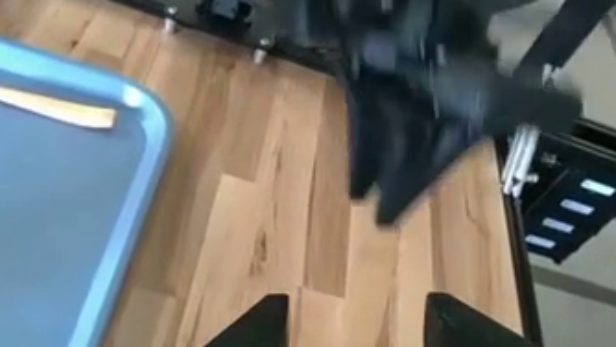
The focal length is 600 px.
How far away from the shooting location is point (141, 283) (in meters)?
0.474

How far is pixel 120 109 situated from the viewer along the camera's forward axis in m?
0.582

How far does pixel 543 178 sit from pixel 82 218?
605 mm

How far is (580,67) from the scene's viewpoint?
2845 mm

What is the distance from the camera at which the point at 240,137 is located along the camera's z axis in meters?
0.619

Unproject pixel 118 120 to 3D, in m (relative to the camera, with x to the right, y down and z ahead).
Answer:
(-0.180, -0.049, 0.573)

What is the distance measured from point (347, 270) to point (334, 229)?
46mm

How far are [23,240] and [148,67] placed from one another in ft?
0.819

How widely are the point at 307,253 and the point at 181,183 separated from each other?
133 mm

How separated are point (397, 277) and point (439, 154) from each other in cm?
28.8

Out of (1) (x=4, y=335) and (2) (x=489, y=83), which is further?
(1) (x=4, y=335)

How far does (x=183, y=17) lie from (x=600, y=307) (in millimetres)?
1903

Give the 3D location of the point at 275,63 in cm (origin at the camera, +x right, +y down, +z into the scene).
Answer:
(-3.8, -12.9, 72.0)

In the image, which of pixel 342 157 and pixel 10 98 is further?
pixel 342 157

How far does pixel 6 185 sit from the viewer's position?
1.603ft

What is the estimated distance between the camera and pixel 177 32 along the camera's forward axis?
0.699 meters

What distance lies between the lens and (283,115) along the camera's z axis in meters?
0.665

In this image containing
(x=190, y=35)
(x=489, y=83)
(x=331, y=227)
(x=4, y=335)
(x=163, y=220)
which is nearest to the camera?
(x=489, y=83)

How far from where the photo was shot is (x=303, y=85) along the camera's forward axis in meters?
0.711

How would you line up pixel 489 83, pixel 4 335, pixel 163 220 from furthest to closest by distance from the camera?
pixel 163 220
pixel 4 335
pixel 489 83

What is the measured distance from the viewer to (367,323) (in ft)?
1.703

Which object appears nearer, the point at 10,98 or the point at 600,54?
the point at 10,98

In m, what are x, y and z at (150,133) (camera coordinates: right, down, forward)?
(-0.149, -0.037, 0.569)
